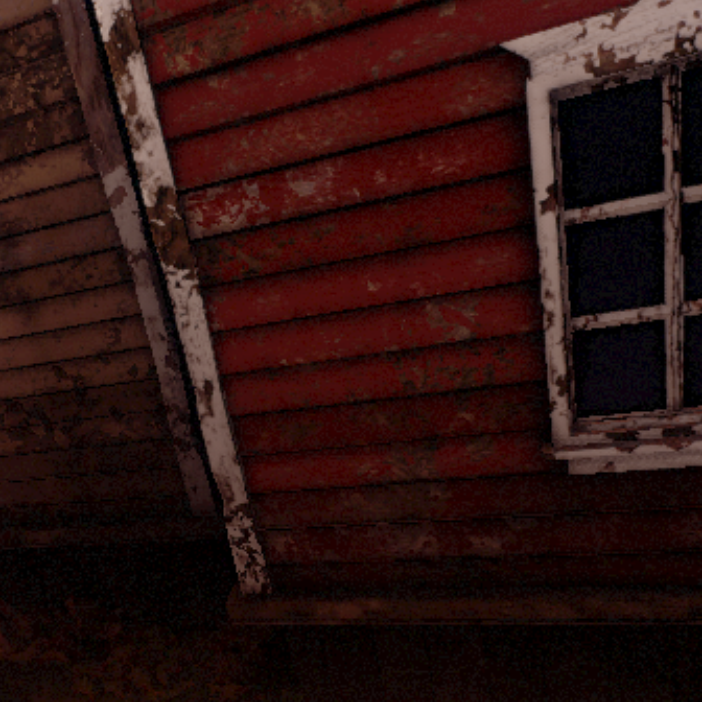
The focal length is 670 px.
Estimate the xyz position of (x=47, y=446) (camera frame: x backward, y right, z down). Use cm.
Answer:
(-446, -219, 69)

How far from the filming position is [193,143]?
289 centimetres

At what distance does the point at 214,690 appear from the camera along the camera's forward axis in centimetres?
391

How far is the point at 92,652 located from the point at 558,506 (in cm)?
349

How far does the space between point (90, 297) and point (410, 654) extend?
9.42 feet

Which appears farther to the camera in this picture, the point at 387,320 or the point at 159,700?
the point at 159,700

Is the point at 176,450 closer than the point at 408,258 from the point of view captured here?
No

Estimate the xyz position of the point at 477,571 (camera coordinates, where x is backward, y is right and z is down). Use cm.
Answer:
(-331, 59, 108)

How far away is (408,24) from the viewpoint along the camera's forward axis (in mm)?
2701

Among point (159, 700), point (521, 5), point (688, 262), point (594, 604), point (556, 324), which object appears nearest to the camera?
point (521, 5)

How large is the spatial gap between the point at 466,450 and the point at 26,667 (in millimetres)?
3787

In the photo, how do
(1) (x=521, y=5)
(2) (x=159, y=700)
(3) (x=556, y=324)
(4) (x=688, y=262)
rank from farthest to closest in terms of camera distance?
1. (4) (x=688, y=262)
2. (2) (x=159, y=700)
3. (3) (x=556, y=324)
4. (1) (x=521, y=5)

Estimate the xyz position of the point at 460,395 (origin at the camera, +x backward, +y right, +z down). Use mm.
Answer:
(-3078, 453, 216)

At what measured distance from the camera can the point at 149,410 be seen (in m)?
4.28

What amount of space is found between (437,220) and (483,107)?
425mm

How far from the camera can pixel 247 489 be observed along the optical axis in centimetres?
332

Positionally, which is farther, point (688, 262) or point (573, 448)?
point (688, 262)

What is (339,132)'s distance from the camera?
2816 millimetres

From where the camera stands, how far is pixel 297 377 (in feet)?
10.3

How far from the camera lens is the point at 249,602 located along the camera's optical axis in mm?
3407

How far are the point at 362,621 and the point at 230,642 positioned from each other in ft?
4.60

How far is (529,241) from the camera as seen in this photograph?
2869mm

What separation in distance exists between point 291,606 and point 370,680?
756 millimetres
